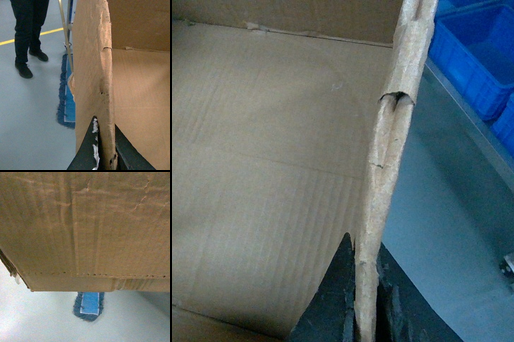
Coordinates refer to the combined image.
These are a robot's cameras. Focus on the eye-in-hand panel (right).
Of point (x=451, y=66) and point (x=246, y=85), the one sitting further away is point (x=451, y=66).
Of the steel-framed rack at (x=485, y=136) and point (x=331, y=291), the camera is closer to point (x=331, y=291).
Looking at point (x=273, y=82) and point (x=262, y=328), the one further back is point (x=273, y=82).
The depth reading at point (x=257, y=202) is 25.6 centimeters.
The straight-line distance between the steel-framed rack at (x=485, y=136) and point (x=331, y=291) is 110.3 centimeters.
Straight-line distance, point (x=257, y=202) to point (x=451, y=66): 109.1 centimeters.
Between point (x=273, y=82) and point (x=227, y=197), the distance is 12.8 centimeters.
